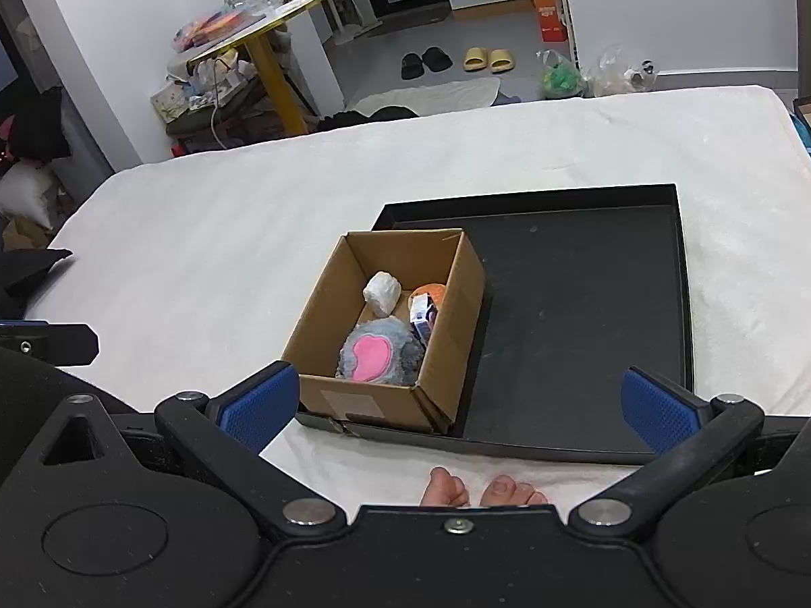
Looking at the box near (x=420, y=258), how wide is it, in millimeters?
Around 174 millimeters.
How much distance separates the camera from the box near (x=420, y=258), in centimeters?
Around 56.3 centimeters.
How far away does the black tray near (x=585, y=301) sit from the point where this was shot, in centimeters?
Around 53.1 centimeters.
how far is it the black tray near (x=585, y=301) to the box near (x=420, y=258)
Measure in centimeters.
Around 18.8 centimeters.
